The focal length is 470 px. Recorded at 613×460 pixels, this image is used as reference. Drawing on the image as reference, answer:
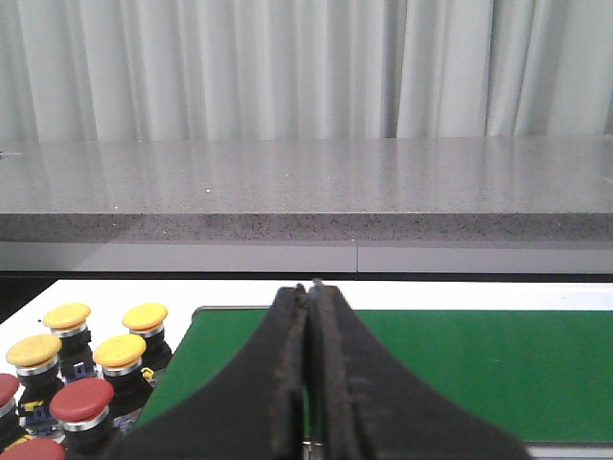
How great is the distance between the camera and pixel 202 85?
3.421 feet

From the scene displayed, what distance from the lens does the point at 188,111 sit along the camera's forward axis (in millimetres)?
1062

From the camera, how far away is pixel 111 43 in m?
1.030

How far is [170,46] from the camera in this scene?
102.0 cm

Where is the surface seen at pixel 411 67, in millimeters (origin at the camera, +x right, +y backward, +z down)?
(215, -977, -292)

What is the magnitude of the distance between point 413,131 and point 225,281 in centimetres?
57.2

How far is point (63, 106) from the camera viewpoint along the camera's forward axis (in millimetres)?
1087

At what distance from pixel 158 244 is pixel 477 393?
0.459 m

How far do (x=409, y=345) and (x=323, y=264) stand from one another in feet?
0.900

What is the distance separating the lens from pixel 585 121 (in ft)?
3.318

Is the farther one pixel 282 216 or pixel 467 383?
pixel 282 216

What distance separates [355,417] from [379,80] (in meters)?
0.990

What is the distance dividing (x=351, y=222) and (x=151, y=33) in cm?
69.1

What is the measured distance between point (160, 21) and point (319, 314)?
104.4 centimetres

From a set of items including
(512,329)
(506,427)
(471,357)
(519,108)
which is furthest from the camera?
(519,108)

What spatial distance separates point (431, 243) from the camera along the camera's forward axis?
0.606 meters

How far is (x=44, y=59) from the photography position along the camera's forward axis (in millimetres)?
1053

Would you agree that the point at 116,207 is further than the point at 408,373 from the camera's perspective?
Yes

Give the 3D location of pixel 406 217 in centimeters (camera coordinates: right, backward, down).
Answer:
(12.5, -59.2, 1.1)

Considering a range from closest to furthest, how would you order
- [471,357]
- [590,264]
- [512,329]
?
1. [471,357]
2. [512,329]
3. [590,264]

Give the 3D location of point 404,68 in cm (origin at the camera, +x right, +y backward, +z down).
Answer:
(20.2, -97.8, -29.1)

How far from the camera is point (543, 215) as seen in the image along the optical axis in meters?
0.577
